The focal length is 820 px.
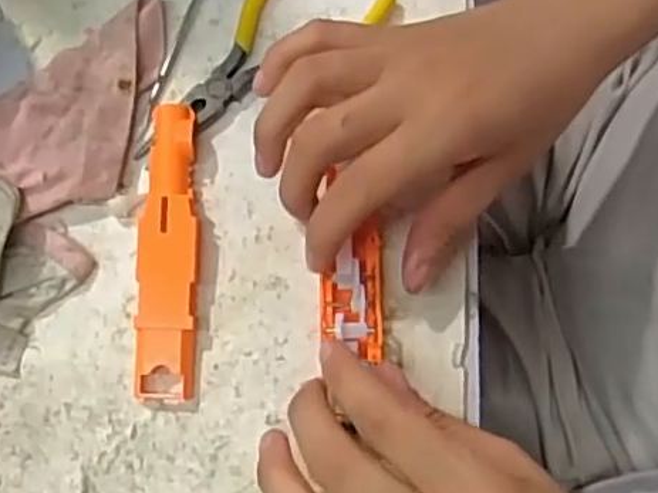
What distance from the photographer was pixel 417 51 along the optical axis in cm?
30.2

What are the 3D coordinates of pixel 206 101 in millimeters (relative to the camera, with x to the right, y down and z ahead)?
(-52, -61, 343)

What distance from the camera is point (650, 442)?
42.1 cm

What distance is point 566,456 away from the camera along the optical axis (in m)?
0.447

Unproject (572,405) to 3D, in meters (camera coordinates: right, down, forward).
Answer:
(0.130, 0.086, 0.452)

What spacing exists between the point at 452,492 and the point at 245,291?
12.2 cm

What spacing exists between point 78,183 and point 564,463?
293 mm

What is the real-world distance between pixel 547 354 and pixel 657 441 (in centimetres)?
7.3

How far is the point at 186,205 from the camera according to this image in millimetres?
326

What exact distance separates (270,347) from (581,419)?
8.16 inches

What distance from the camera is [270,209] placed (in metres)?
0.341

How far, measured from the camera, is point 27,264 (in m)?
0.324

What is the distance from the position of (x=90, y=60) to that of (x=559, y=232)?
27.7cm

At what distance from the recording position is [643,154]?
1.408 ft

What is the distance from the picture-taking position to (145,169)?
34.0cm

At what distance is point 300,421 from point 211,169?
123mm

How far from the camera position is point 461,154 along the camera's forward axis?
29.2 cm

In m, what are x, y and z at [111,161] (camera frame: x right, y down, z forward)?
(-0.090, -0.035, 0.332)
